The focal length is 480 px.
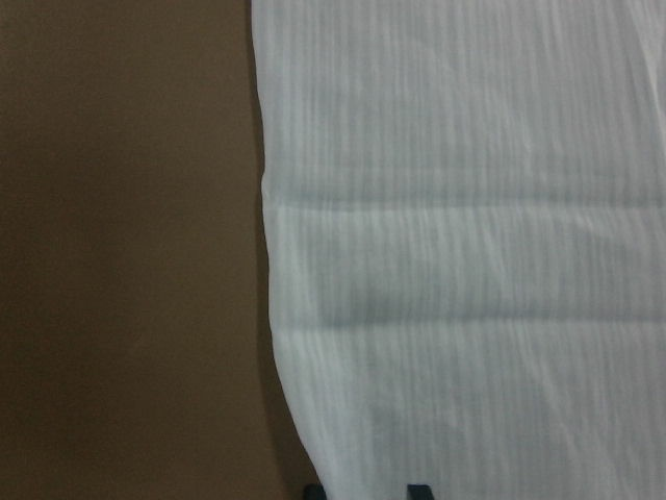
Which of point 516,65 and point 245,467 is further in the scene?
point 516,65

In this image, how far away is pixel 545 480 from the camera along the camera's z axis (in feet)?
0.525

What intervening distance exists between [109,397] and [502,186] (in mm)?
154

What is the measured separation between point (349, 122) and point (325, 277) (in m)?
0.058

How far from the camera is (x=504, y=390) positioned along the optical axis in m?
0.164

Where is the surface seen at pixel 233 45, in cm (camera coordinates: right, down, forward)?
(-3.8, -7.8, 18.2)

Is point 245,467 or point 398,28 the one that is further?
point 398,28

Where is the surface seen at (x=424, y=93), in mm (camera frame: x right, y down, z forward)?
(34, -60, 181)

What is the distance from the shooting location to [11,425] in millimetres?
156

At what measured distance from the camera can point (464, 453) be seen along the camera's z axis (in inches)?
6.31

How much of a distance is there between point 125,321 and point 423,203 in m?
0.111

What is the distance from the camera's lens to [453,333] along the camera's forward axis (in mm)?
167

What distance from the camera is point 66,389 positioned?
15.9 cm

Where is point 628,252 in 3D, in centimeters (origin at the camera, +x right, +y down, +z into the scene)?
(10.6, 0.0, 17.4)

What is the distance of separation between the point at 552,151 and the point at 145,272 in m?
0.153

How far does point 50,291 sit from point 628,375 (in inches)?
7.87

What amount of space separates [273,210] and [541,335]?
0.103 meters

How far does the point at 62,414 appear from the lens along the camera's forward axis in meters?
0.157

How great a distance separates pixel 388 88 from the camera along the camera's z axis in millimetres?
181

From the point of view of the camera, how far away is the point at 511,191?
17.6cm
